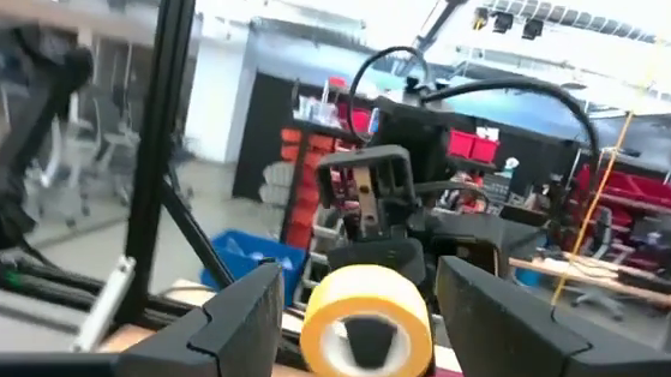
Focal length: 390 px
| Euclidean distance to the yellow roll from fingertips | 3.8in. |
